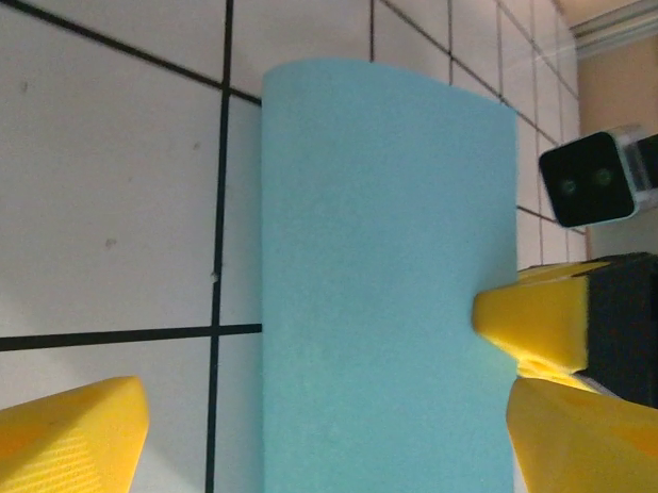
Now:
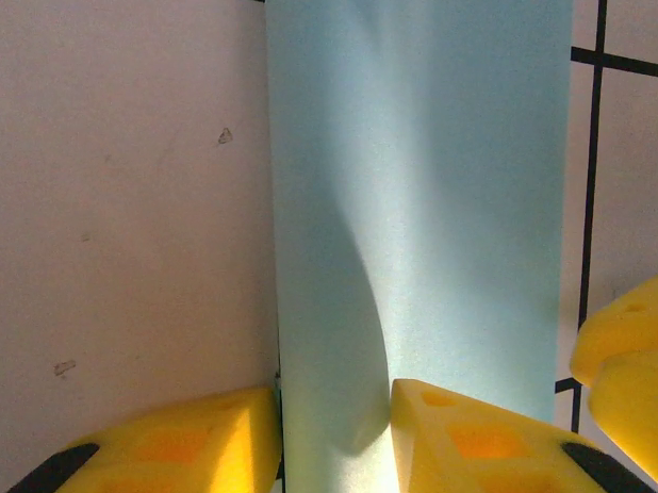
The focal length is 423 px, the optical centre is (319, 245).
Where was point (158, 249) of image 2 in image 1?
[161, 192]
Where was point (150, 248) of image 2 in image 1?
[158, 191]
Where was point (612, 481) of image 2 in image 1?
on the gripper
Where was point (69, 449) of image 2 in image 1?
on the gripper
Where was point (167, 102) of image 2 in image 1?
[173, 124]
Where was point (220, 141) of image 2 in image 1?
[195, 147]
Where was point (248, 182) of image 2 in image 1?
[206, 169]
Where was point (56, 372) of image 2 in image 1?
[106, 244]
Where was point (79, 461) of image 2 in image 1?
on the gripper
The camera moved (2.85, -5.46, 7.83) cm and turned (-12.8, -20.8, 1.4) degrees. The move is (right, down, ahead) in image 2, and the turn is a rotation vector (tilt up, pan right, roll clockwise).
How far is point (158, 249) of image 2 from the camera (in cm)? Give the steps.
Same point in image 1: (161, 192)
Lens distortion: small
Corrected for the turn = (161, 192) rotated by (12.8, 20.8, -1.4) degrees = (316, 100)
Disparity in x = 316 − 158 = 158 px
Pixels from centre = 316 − 319 = -3 px
Depth = (focal length × move right − pixels from centre × move ahead) ÷ disparity = (423 × 2.85 − (-3) × 7.83) ÷ 158 = (1205.55 − (-23.49)) ÷ 158 = 1229.04 ÷ 158 = 7.8 cm
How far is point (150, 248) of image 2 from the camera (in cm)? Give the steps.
Same point in image 1: (158, 191)
Lens distortion: small
Corrected for the turn = (158, 191) rotated by (12.8, 20.8, -1.4) degrees = (313, 99)
Disparity in x = 313 − 150 = 163 px
Pixels from centre = 313 − 319 = -6 px
Depth = (focal length × move right − pixels from centre × move ahead) ÷ disparity = (423 × 2.85 − (-6) × 7.83) ÷ 163 = (1205.55 − (-46.98)) ÷ 163 = 1252.53 ÷ 163 = 7.7 cm
